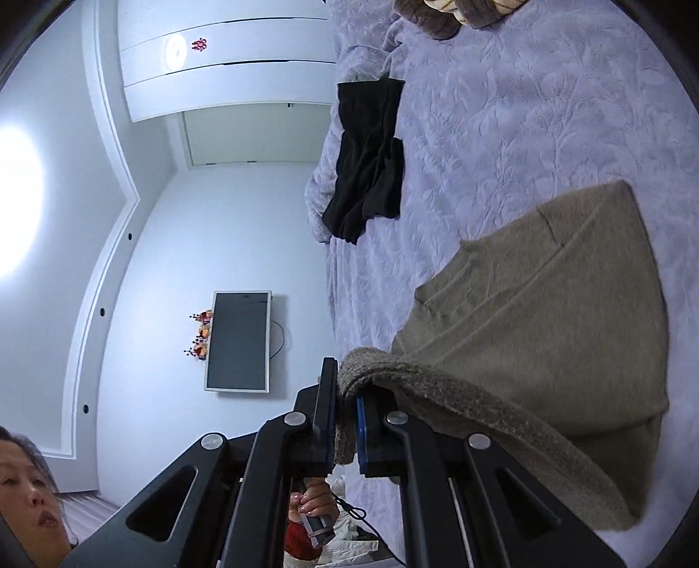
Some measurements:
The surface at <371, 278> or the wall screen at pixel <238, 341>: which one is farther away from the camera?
The wall screen at pixel <238, 341>.
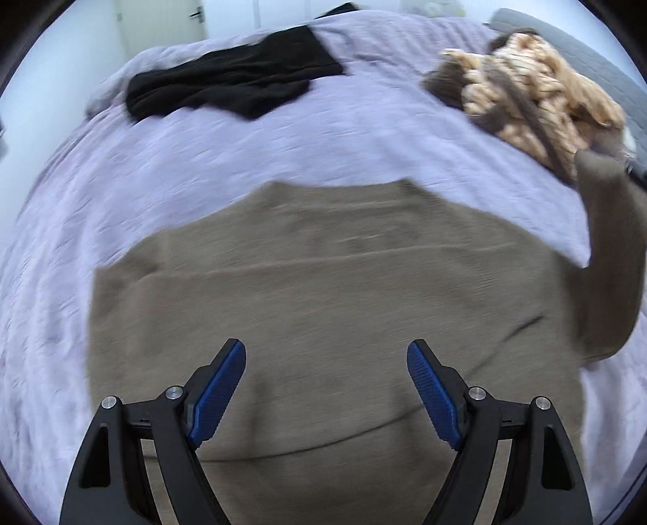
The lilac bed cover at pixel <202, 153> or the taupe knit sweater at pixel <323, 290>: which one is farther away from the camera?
The lilac bed cover.
